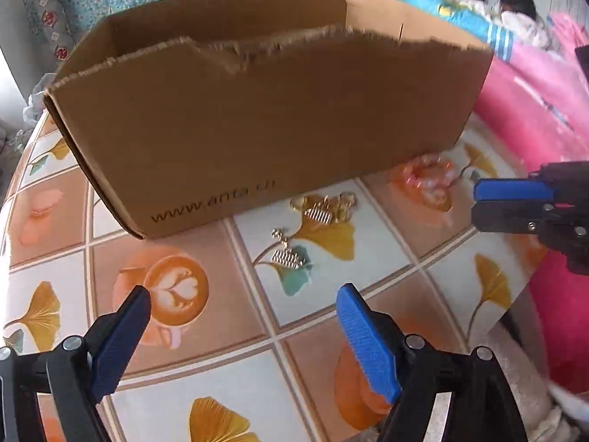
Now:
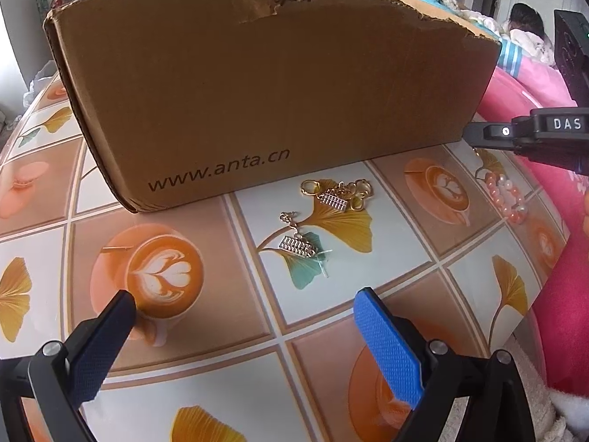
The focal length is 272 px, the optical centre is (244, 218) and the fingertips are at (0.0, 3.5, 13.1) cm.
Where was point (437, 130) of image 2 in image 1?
[428, 141]
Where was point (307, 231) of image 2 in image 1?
[296, 244]
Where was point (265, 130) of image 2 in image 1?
[251, 165]
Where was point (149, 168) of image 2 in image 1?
[150, 205]
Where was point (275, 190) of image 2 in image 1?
[269, 209]
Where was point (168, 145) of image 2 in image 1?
[165, 187]
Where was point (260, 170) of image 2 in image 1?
[250, 197]
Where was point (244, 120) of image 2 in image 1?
[230, 161]
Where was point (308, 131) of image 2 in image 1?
[292, 159]
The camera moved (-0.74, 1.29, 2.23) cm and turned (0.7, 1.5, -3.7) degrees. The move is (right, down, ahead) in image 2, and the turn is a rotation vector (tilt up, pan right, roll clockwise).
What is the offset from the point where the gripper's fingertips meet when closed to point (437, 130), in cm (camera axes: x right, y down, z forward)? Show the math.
In image 1: (428, 141)
Lens distortion: too large to triangulate
Depth by eye ≈ 17.3 cm
Right of the camera ≈ 15.8 cm
Down from the camera ≈ -7.2 cm
From the fingertips = (right, down, depth) − fingertips = (15.8, -7.2, 17.3) − (0.0, 3.5, 13.1) = (15.8, -10.7, 4.2) cm
If I closed now, would that point be between the fingertips? no
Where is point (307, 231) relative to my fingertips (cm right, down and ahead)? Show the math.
In image 1: (296, 244)
Lens distortion: small
With the camera's turn undone = (296, 244) rotated by (-0.7, -1.5, 3.7) degrees = (287, 250)
Parallax in x = 287 − 307 = -20 px
Pixels from centre = 287 − 244 = 43 px
Depth = (focal length × move right − pixels from centre × move ahead) ÷ parallax = (272 × (-0.74) − 43 × 2.23) ÷ (-20) = (-201.28 − 95.89) ÷ (-20) = -297.17 ÷ (-20) = 14.9 cm
Right of the camera = (x − centre x) × depth ÷ focal length = (307 − 244) × 14.9 ÷ 272 = 3.5 cm
Down from the camera = (y − centre y) × depth ÷ focal length = (231 − 218) × 14.9 ÷ 272 = 0.7 cm
From the fingertips = (right, down, depth) − fingertips = (3.5, 0.7, 14.9) − (0.0, 3.5, 13.1) = (3.5, -2.8, 1.8) cm
If I closed now, would that point be between the fingertips? no
